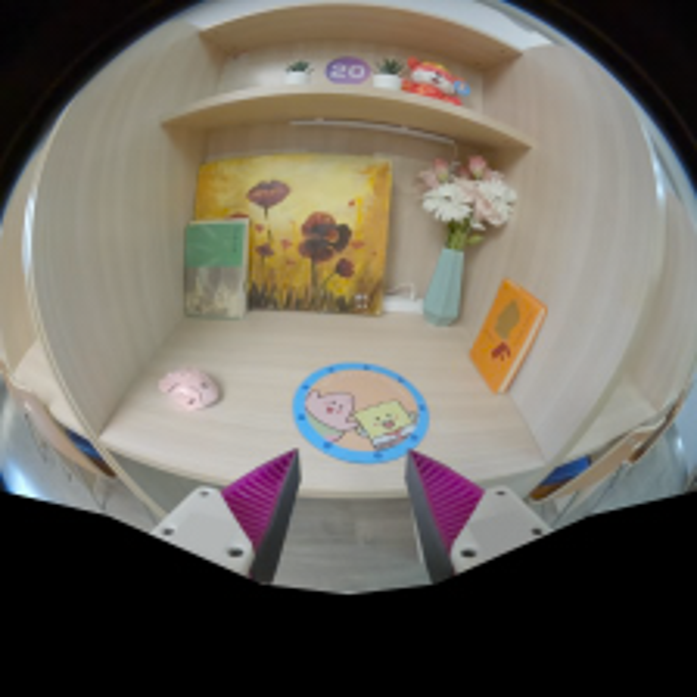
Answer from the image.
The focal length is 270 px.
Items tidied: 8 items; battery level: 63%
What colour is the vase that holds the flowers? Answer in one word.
Teal
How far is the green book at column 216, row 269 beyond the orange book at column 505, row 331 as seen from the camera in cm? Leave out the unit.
12.7
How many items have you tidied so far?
I have tidied 8 items so far.
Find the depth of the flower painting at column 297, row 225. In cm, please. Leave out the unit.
58.9
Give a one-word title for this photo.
Desk
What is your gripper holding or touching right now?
My gripper is not holding or touching anything.
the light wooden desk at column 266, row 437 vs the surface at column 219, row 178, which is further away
surface at column 219, row 178
